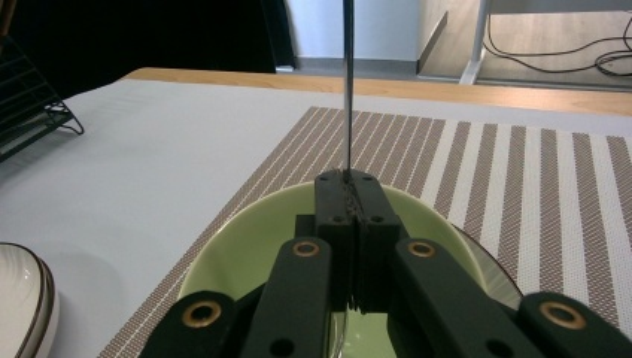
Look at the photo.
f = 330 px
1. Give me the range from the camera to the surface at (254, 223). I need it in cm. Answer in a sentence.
The camera sees the surface at (254, 223) at a depth of 16.9cm.
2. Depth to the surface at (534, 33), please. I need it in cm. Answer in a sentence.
Seen from the camera, the surface at (534, 33) lies at a depth of 187.3cm.
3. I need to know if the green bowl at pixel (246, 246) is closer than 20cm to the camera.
yes
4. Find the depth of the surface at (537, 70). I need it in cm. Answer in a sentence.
Measured from the camera, the surface at (537, 70) is 157.3cm away.
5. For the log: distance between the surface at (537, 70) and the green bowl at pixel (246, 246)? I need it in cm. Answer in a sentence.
The vector from the surface at (537, 70) to the green bowl at pixel (246, 246) has a length of 188.6cm.
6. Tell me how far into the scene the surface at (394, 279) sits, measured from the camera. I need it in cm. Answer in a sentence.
The distance between the lens and the surface at (394, 279) is 7.4cm.
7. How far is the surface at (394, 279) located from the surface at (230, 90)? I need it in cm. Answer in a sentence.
The segment joining the surface at (394, 279) and the surface at (230, 90) has a length of 43.3cm.
